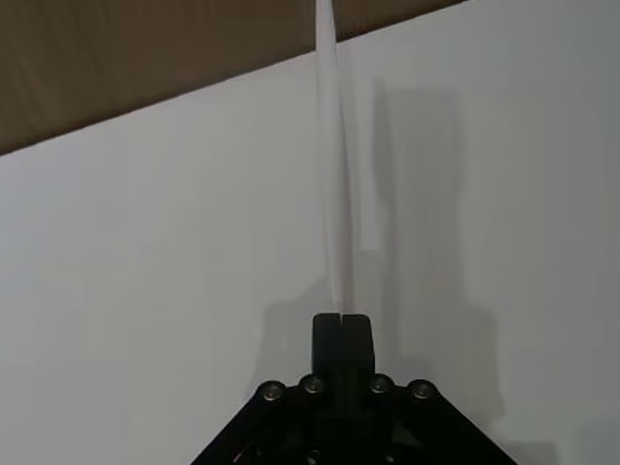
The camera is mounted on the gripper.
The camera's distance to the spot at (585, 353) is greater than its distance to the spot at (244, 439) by 8.2cm.
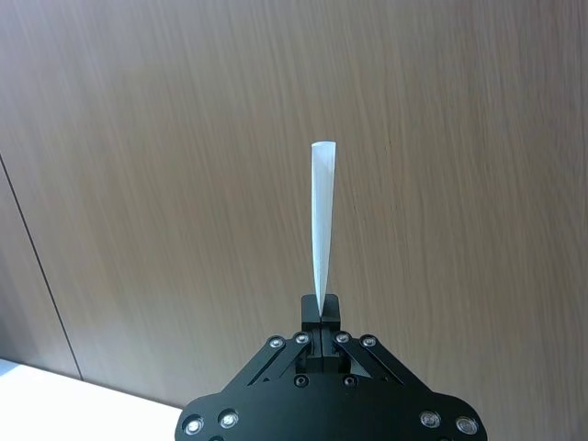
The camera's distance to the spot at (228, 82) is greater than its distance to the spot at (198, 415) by 23.4cm.
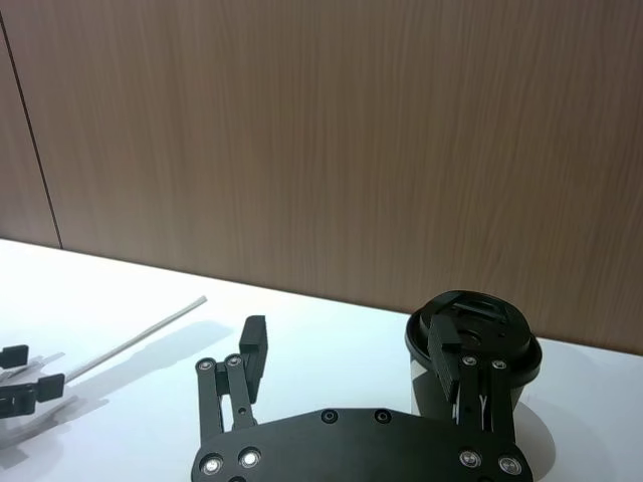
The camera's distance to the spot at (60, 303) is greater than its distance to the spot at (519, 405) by 14.1cm.
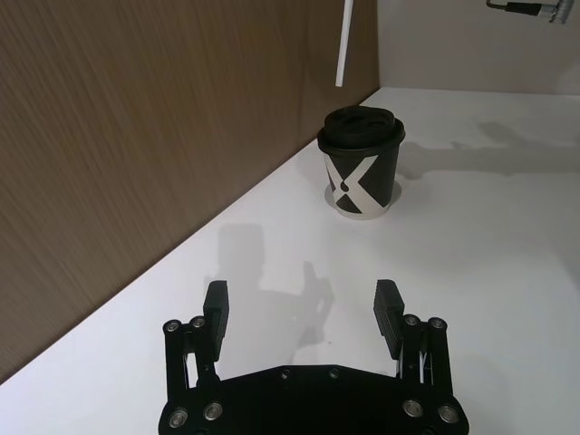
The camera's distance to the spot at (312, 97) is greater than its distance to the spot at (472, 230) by 21.2cm.
